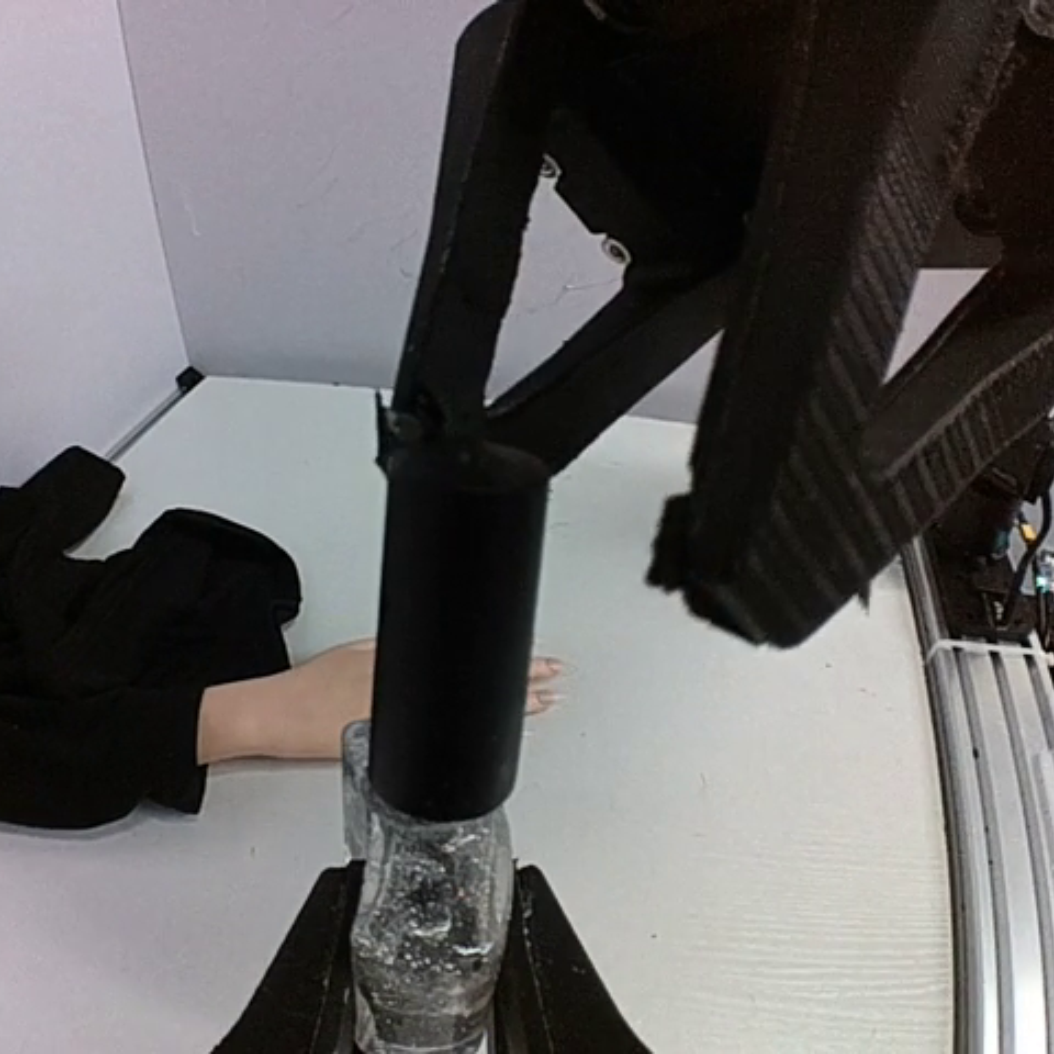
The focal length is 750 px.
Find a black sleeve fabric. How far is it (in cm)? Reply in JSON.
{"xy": [53, 723], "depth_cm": 38.0}
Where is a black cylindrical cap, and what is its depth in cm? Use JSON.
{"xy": [464, 536], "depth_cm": 6.1}
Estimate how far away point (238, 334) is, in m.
0.812
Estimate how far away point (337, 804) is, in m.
0.386
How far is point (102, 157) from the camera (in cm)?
64.3
